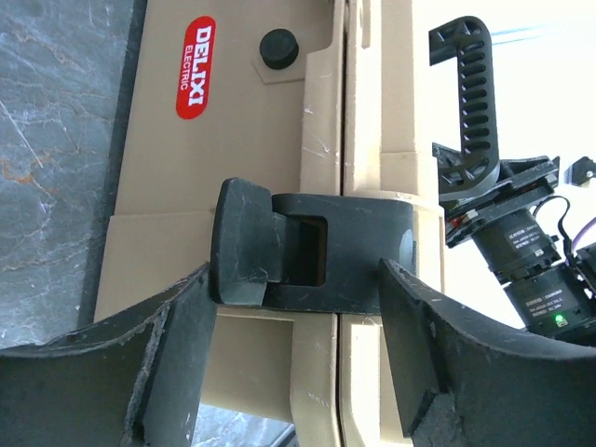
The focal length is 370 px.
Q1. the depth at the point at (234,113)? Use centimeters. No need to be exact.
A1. 22 centimeters

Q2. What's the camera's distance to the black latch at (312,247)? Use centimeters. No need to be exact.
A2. 17 centimeters

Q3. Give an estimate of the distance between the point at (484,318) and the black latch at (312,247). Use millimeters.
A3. 87 millimeters

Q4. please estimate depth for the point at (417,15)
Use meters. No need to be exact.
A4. 0.20 meters

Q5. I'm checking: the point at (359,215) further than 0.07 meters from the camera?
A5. yes

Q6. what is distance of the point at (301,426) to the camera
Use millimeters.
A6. 155 millimeters

